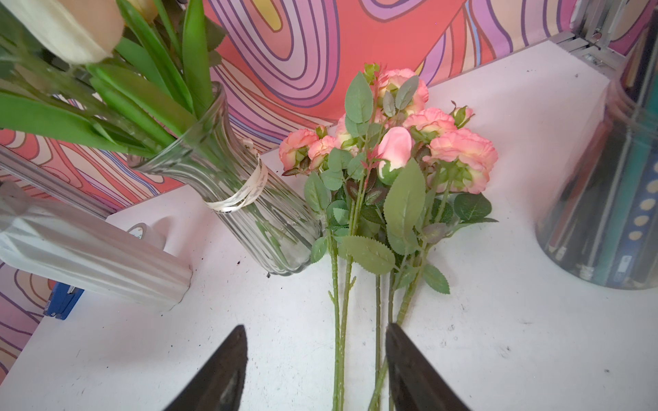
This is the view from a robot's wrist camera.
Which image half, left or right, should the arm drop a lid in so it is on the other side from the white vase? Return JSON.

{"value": "right"}

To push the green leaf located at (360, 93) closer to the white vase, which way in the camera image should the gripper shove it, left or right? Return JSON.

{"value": "left"}

